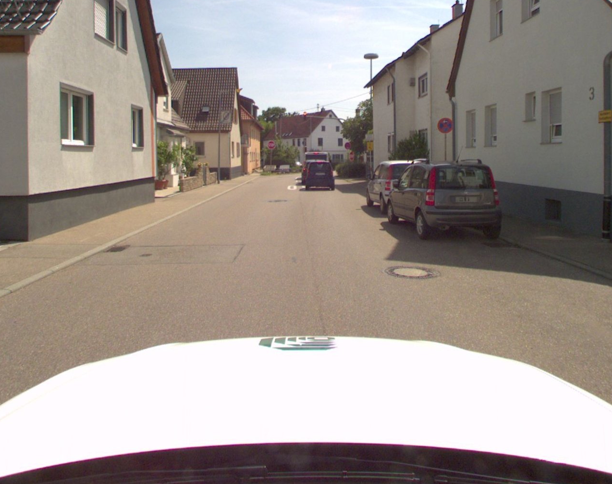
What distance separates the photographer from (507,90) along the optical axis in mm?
11843

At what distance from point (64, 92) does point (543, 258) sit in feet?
33.4

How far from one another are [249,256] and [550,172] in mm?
7015

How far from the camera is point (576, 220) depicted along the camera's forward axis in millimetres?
9475

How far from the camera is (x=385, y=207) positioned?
13.3 m

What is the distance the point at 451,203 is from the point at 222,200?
11622 mm

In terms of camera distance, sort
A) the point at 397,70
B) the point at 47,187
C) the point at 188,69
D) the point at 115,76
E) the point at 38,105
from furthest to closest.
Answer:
the point at 188,69, the point at 397,70, the point at 115,76, the point at 47,187, the point at 38,105

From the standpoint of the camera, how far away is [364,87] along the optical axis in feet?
105

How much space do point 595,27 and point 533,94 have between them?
2677 mm

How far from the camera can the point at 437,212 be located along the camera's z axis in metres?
8.82

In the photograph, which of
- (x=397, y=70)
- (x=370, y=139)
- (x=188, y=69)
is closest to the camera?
(x=397, y=70)

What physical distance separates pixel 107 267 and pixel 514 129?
32.7ft

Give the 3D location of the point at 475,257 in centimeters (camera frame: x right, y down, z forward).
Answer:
(263, 20, 752)

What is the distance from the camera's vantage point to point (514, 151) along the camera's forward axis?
1178 cm

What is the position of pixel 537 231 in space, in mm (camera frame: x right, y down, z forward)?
(4601, -242, 9576)

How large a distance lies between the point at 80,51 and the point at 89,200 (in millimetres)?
3602

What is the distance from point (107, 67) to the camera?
11.9 meters

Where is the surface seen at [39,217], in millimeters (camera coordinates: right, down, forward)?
(-5374, -494, 9242)

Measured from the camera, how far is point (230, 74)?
3865 centimetres

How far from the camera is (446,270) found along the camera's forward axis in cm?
671

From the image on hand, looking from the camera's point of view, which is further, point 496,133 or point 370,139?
point 370,139

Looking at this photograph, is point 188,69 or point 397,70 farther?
point 188,69
